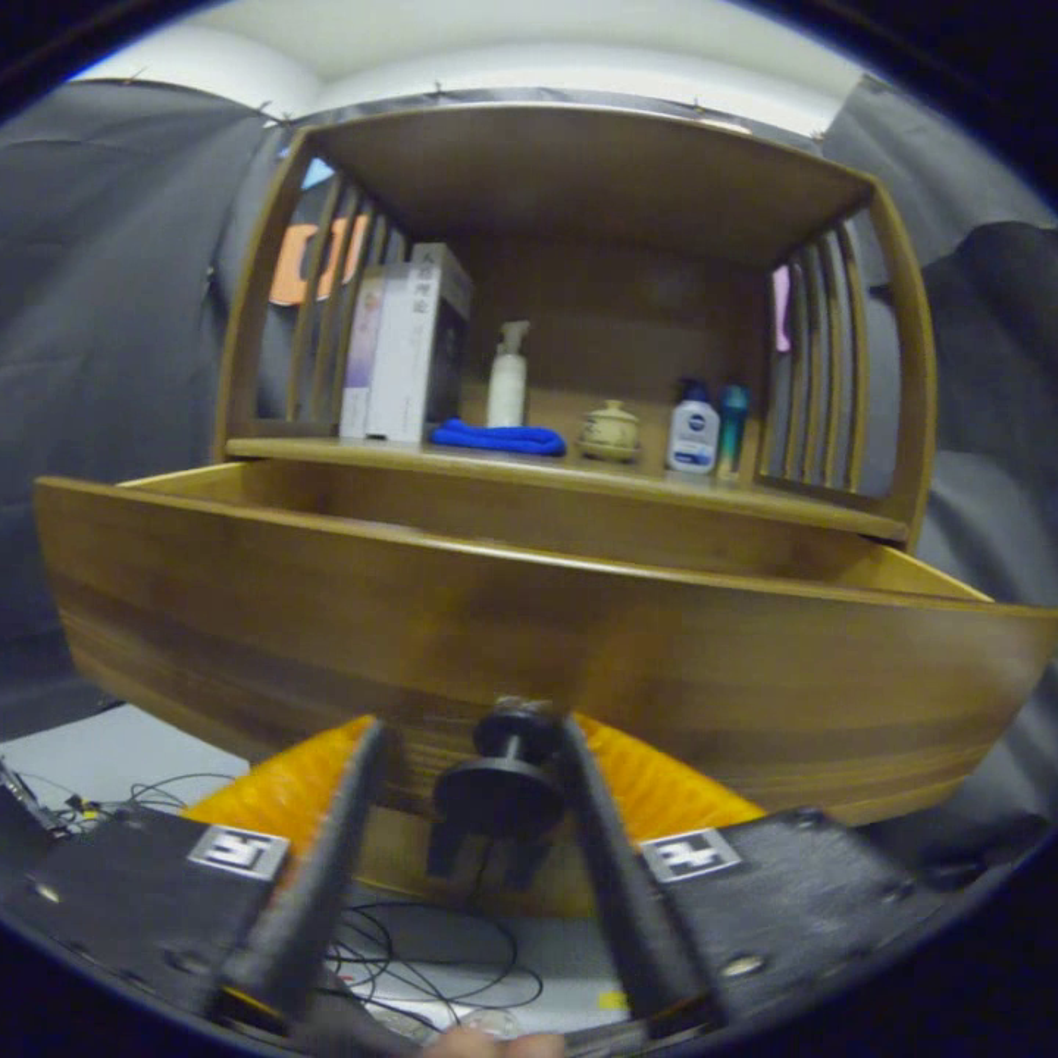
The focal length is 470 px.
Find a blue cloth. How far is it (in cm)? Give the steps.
Pixel: (506, 438)
Endpoints: (434, 430), (564, 444)
Size in the image = sqrt((564 - 434)^2 + (444 - 430)^2) = 131 px
Real size: about 14.2 cm
Depth = focal length * real size / size in the image = 470 * 14.2 / 131 = 50.9 cm
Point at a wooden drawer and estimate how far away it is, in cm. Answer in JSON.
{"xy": [290, 597], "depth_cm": 15.2}
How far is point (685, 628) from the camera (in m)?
0.133
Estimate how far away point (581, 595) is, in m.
0.135
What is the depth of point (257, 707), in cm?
16.5
